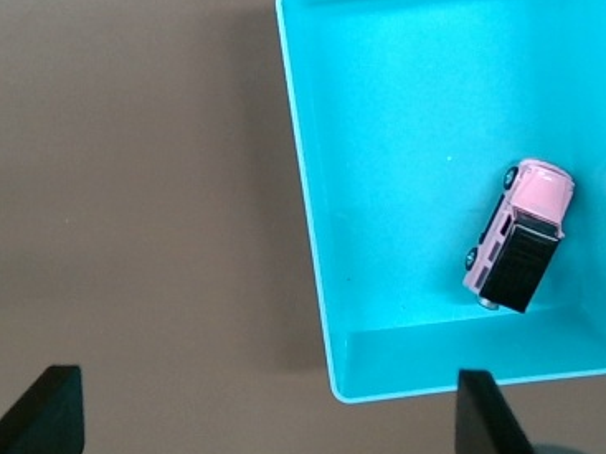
### How far must the fingertips go to be at the bin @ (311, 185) in centimetres? Return JSON.
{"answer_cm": 32.2}

